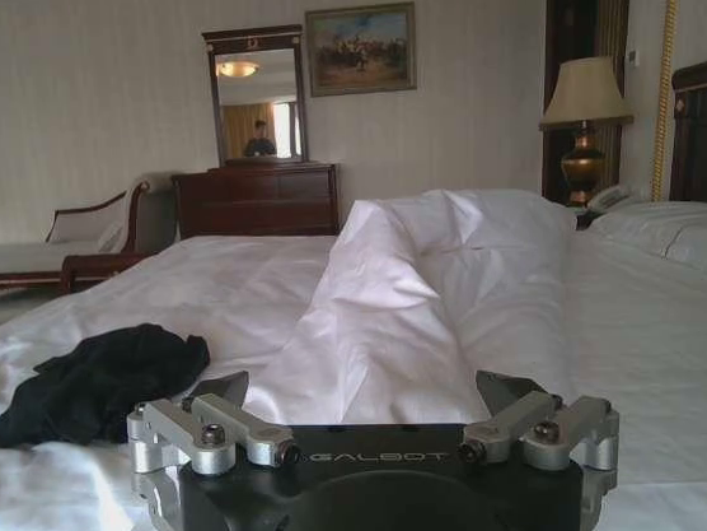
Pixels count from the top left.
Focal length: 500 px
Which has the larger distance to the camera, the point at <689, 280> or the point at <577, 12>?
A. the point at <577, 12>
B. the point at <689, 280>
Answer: A
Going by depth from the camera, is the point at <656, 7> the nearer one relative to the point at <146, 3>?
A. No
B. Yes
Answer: B
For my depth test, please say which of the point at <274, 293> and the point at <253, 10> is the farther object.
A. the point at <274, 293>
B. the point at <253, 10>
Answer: B
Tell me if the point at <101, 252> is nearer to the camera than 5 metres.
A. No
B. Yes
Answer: B
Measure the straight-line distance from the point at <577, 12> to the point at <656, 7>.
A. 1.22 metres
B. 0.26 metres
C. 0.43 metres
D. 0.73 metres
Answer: A
